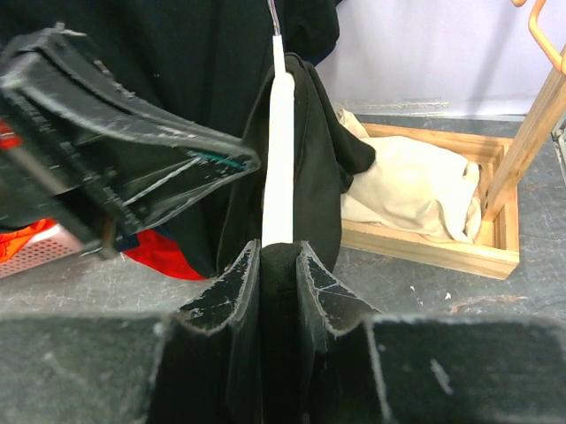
the spot at pixel [500, 147] behind the wooden tray located at [442, 252] (depth) (centimeters)	8.8
lens-to-spot at pixel [44, 20] distance (centimeters)	24.4
farther from lens, the spot at pixel [256, 66] or the spot at pixel [23, 238]	spot at pixel [23, 238]
extra camera distance the spot at pixel [270, 83] compared to the spot at pixel [49, 99] (centimeters)	5.4
the spot at pixel [44, 20] / the wooden tray located at [442, 252] distance (centimeters)	49.4
depth reading for the spot at pixel [83, 12] (centimeters)	26.2
the spot at pixel [23, 238] ↔ the spot at pixel [49, 99] distance (centimeters)	47.5
